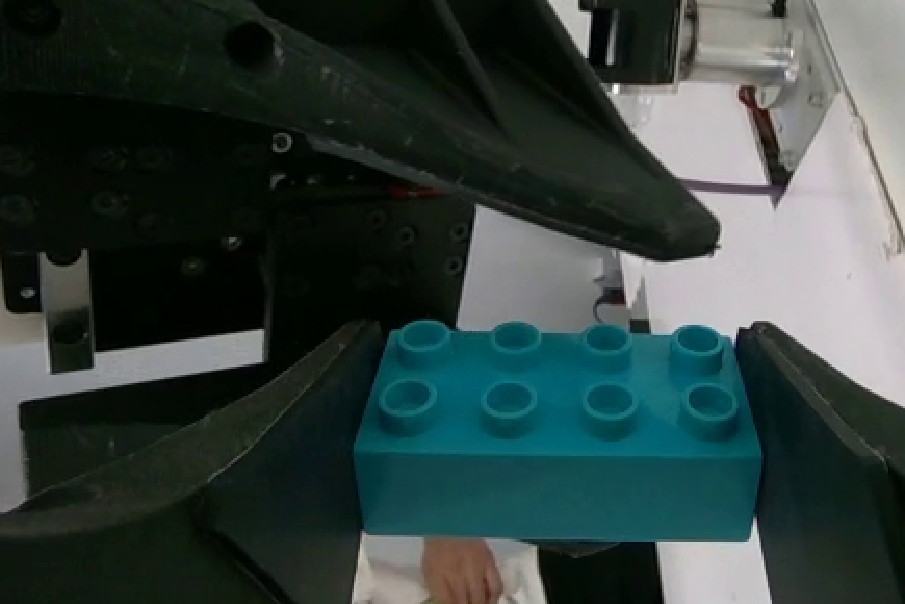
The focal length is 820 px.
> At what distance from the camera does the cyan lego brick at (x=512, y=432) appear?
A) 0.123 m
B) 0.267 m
A
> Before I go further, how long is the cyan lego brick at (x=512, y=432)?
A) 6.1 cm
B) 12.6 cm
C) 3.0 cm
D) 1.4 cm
A
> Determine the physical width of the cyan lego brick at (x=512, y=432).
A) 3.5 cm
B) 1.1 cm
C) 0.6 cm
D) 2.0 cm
A
